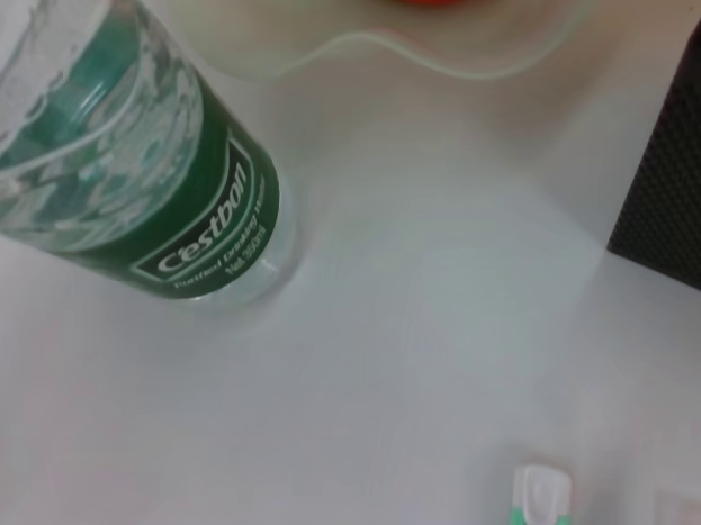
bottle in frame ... 1.
